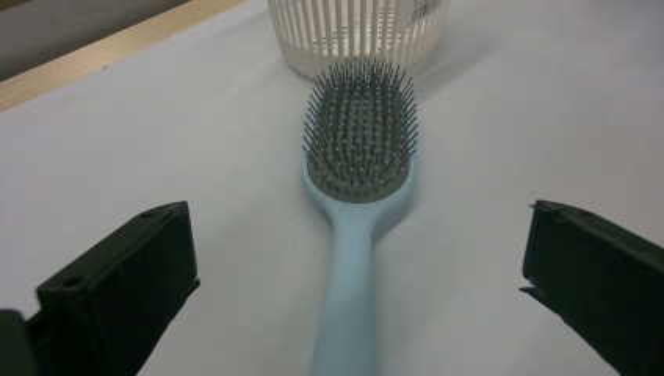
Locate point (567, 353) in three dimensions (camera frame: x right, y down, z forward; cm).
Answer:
(11.4, 8.0, 16.3)

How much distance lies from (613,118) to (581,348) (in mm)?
178

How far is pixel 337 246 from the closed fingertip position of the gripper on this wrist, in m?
0.074

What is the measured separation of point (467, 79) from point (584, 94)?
0.295 ft

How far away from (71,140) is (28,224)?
0.250 ft

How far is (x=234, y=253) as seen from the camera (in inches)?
7.98

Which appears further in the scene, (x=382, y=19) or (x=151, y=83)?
(x=151, y=83)

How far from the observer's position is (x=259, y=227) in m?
0.212

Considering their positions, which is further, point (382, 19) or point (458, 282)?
point (382, 19)

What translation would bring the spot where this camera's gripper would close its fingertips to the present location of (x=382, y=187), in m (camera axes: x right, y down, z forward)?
(0.019, -0.008, 0.079)

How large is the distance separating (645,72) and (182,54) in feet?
1.331

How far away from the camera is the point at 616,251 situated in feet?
0.218

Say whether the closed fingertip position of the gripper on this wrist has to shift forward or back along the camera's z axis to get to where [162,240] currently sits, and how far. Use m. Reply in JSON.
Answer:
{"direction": "back", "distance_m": 0.037}

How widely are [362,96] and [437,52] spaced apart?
137mm

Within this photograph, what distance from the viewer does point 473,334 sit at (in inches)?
6.71

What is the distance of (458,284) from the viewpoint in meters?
0.186

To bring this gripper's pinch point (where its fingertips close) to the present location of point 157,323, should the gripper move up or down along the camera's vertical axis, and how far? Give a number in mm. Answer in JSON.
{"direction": "down", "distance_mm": 22}

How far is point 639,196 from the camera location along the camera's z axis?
21.0 centimetres

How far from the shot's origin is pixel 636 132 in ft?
0.791

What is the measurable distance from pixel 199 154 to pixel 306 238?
0.108 metres

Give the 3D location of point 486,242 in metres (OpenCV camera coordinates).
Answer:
(0.090, 0.032, 0.199)

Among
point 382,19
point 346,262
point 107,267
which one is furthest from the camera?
point 382,19

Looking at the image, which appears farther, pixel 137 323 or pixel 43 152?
pixel 43 152

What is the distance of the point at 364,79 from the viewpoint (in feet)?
0.729

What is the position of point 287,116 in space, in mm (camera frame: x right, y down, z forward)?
(-35, -56, 268)

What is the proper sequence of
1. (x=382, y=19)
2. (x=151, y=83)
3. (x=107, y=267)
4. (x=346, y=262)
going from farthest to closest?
(x=151, y=83) → (x=382, y=19) → (x=346, y=262) → (x=107, y=267)

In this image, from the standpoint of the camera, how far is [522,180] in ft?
0.729
